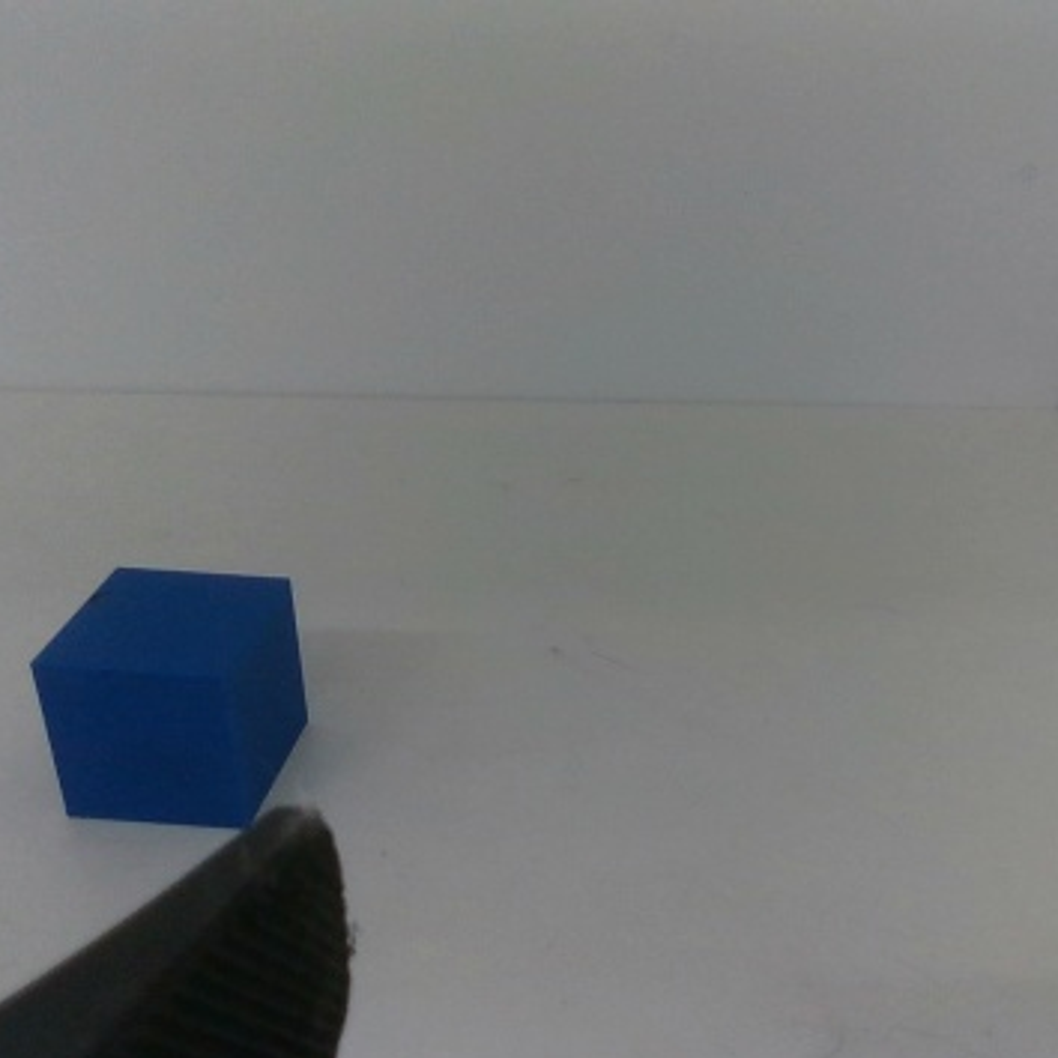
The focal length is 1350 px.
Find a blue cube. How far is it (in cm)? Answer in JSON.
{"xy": [165, 670], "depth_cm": 34.9}
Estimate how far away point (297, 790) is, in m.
0.384
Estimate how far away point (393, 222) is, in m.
0.608
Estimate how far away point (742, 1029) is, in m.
0.310
